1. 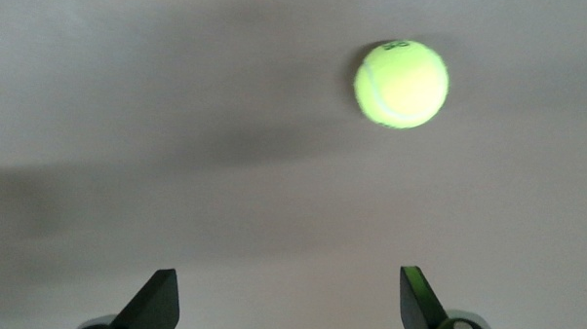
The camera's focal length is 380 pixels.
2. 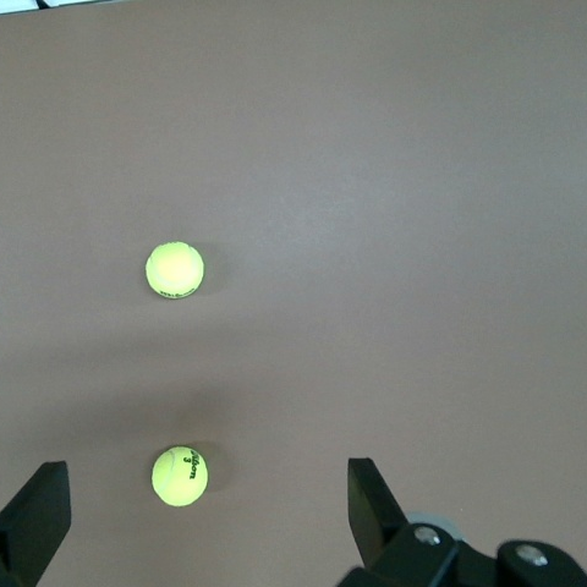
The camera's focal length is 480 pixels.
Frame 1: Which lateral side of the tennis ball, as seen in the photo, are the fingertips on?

left

